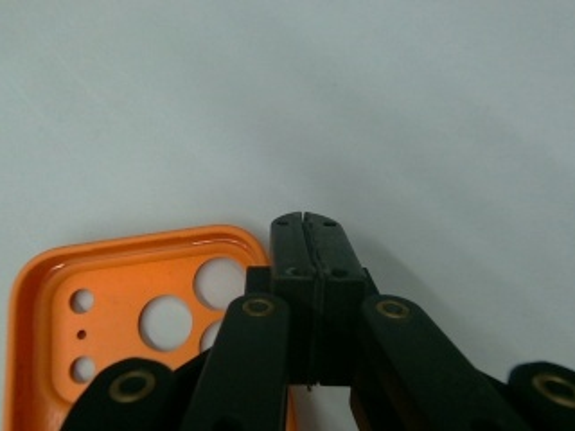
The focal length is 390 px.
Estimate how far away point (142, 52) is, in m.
0.16
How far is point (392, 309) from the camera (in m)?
0.07
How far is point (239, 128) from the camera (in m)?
0.14
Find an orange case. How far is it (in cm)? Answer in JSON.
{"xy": [106, 315], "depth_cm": 12.5}
